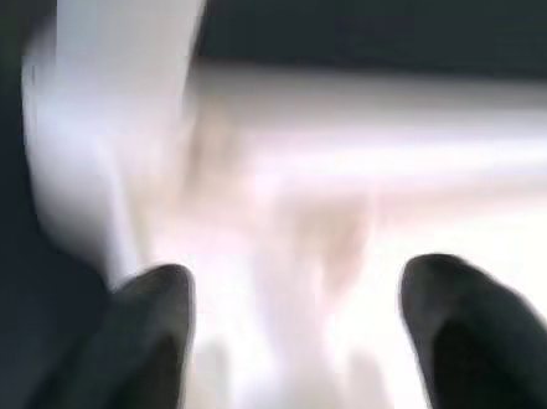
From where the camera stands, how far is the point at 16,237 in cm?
16.5

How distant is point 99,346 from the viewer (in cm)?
6.6

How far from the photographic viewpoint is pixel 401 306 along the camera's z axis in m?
0.10

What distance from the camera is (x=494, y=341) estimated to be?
2.70 inches

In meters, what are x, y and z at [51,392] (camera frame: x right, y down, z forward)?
(-0.028, 0.023, 0.061)

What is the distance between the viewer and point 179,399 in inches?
3.41

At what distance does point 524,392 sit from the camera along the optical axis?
0.06 m

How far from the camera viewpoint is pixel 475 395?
71 millimetres

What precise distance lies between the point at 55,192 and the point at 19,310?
4.4cm

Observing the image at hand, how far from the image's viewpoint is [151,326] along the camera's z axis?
2.77 inches

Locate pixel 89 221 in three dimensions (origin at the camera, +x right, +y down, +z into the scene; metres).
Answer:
(-0.064, 0.006, 0.174)

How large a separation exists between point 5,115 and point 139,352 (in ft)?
0.51

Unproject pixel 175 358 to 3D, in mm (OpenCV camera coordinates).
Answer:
(-16, 25, 81)

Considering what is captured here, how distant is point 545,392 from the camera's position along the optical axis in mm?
61

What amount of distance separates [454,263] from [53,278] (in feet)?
0.42
